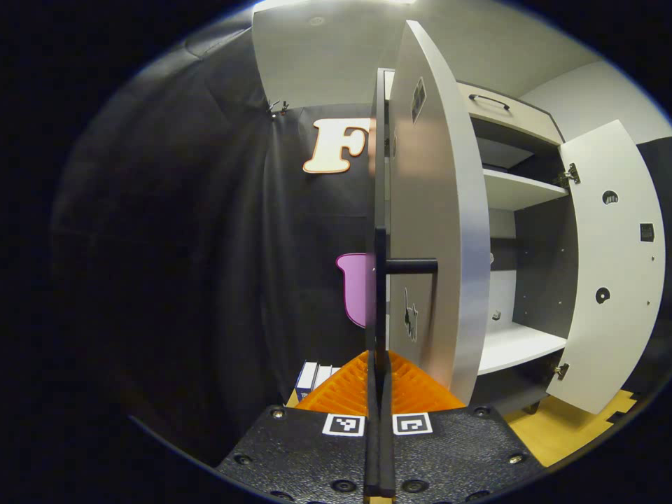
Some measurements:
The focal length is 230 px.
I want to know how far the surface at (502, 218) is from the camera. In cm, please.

About 57.9 cm.

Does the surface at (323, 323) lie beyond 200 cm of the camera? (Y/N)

N.

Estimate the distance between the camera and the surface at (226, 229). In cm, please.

About 60.7 cm.

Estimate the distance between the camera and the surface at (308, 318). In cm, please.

About 78.7 cm.

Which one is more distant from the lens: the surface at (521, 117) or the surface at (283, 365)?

The surface at (283, 365).

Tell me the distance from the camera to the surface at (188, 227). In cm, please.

About 43.1 cm.

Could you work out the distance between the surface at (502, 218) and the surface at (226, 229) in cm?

About 86.8 cm.

